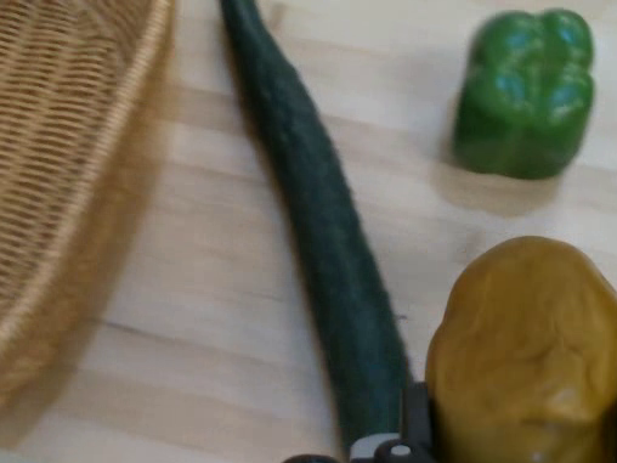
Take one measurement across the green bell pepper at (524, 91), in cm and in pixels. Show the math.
True span ≈ 5.8 cm
Edge pixels: (463, 81), (593, 103)
Span in pixels = √((593 − 463)² + (103 − 81)²) = 132 px
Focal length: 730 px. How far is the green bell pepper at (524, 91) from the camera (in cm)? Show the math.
Distance = focal length × true span ÷ span in pixels = 730 × 5.8 ÷ 132 = 32.1 cm
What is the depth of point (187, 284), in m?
0.374
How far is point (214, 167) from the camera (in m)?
0.400
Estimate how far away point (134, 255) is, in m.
0.381
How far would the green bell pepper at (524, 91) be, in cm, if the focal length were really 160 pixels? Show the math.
Distance = focal length × true span ÷ span in pixels = 160 × 5.8 ÷ 132 = 7.0 cm
